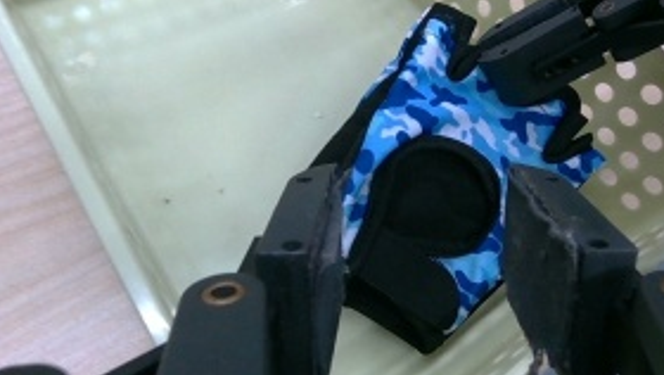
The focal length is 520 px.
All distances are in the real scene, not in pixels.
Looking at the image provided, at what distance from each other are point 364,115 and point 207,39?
12.2 cm

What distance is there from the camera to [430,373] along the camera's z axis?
0.206 metres

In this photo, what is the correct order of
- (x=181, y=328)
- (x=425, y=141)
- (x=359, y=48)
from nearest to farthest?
(x=181, y=328)
(x=425, y=141)
(x=359, y=48)

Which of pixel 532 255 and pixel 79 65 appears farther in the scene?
pixel 79 65

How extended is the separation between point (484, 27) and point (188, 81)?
15.4cm

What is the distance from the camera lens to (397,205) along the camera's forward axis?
0.188 meters

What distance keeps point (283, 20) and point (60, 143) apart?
0.166 metres

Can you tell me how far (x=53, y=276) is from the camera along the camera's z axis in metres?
0.207

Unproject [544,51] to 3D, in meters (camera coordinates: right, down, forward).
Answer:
(0.074, -0.048, 0.172)

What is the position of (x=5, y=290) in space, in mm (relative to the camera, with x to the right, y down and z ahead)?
(-119, 38, 202)

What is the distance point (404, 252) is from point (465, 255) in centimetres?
2.5

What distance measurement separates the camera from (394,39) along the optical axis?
288mm

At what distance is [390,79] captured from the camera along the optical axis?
18.8 centimetres

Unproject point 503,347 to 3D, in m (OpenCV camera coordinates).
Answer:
(0.071, 0.066, 0.208)

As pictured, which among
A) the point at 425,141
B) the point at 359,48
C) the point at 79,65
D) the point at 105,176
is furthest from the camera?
the point at 359,48

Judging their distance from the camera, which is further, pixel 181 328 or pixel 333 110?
pixel 333 110

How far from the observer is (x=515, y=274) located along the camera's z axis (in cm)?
9.4

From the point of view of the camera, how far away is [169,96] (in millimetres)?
251

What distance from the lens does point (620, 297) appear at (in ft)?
0.227

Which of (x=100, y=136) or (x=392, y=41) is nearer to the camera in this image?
(x=100, y=136)

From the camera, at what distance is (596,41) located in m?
0.163

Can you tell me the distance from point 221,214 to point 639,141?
18.6 centimetres

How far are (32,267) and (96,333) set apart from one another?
3.7cm
